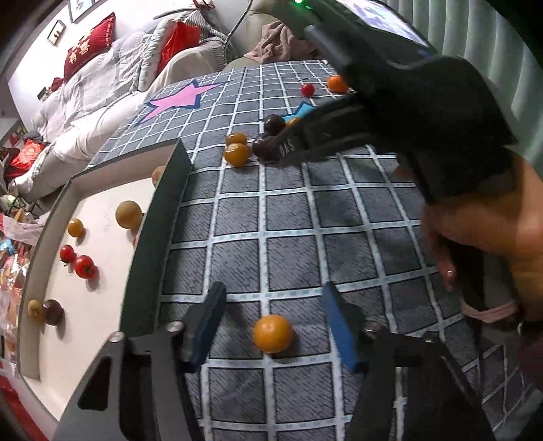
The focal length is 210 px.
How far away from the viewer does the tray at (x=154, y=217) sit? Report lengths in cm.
13.4 cm
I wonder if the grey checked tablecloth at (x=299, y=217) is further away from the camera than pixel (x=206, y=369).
Yes
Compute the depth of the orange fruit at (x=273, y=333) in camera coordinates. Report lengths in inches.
3.8 in
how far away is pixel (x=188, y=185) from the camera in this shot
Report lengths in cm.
18.6 cm
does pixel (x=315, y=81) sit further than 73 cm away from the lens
No
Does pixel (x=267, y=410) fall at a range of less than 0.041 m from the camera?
No
